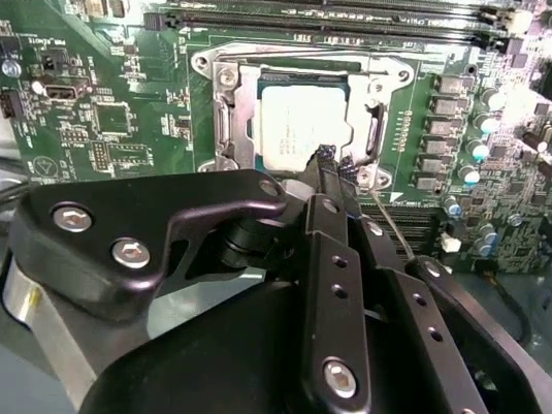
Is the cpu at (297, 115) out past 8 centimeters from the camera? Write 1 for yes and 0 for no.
1
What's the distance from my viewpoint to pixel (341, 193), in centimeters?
Looks like 13.5 centimeters.
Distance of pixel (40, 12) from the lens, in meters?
Pixel (40, 12) sits about 0.180 meters away.
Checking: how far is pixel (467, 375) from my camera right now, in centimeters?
About 7.4 centimeters from the camera.
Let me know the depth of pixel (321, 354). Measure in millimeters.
Looks like 64 millimeters.
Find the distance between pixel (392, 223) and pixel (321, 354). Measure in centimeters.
Just about 17.3 centimeters.
